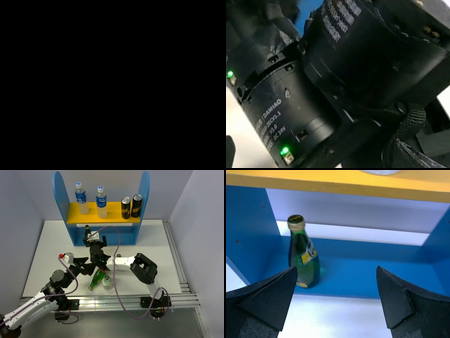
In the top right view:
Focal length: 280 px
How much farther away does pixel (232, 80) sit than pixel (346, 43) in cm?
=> Approximately 4.5 cm
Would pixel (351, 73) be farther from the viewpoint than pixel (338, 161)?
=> Nope
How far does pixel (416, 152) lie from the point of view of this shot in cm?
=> Approximately 12.4 cm
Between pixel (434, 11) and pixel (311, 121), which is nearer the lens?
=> Pixel (434, 11)
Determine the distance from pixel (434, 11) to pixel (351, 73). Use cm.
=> Approximately 3.8 cm
